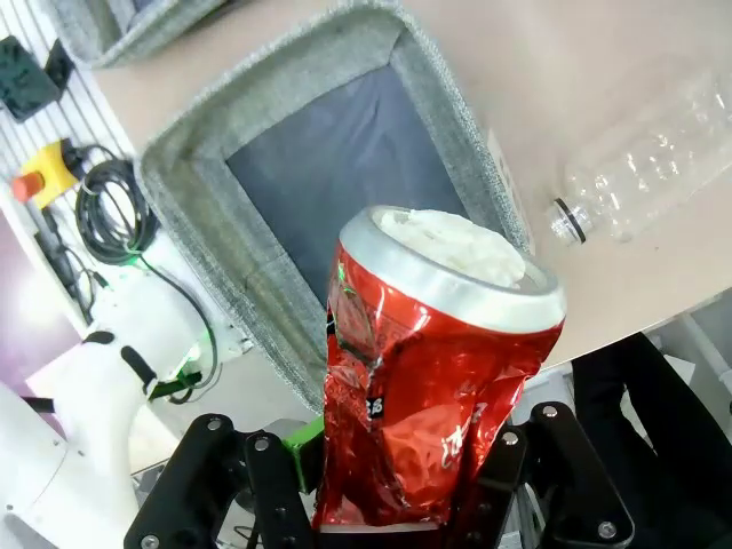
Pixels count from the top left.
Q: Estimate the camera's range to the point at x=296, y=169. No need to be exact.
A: 33 cm
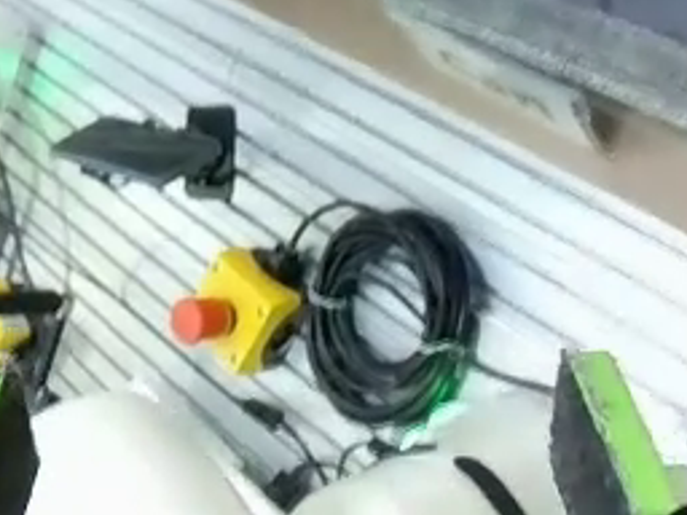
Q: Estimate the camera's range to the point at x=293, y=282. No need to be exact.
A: 79 cm
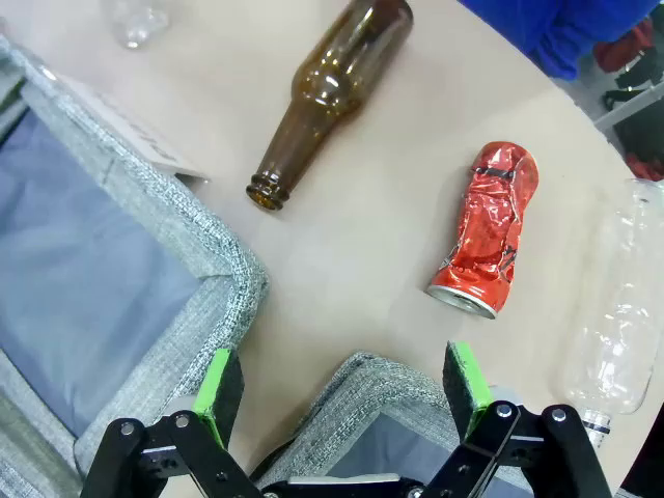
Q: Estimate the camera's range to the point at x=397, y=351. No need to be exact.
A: 26 cm
